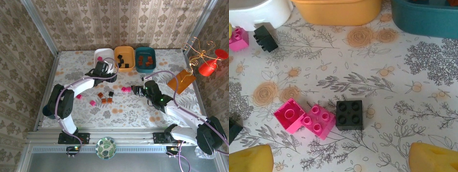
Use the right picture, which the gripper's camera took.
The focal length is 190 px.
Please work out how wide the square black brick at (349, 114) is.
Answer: About 0.032 m
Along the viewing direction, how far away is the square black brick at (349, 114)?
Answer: About 0.227 m
